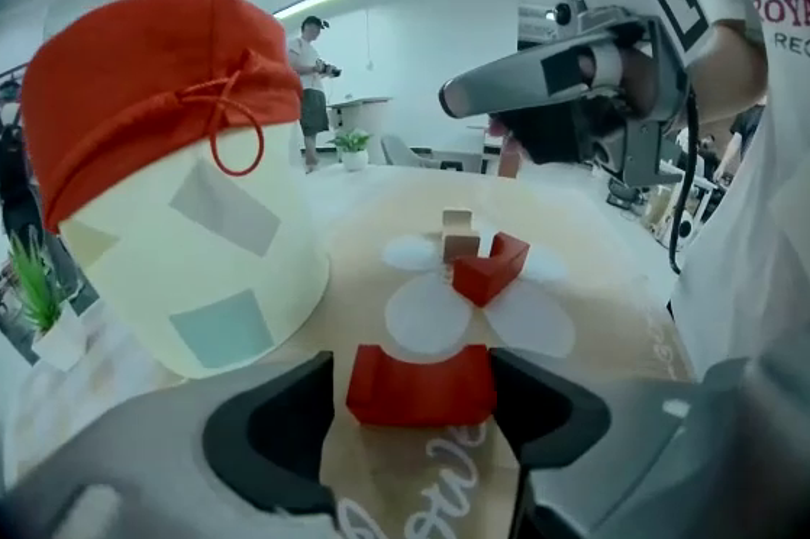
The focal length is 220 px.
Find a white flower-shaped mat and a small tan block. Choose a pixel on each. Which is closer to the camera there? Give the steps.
White flower-shaped mat: pixel (425, 313), depth: about 15.0 cm
Small tan block: pixel (460, 241), depth: about 18.1 cm
Depths: 15.0 < 18.1
Answer: white flower-shaped mat
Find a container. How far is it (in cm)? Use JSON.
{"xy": [215, 264], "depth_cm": 8.1}
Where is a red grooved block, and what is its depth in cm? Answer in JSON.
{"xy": [422, 386], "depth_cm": 8.9}
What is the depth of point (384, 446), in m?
0.081
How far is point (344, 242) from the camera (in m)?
0.230
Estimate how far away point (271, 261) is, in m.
0.108
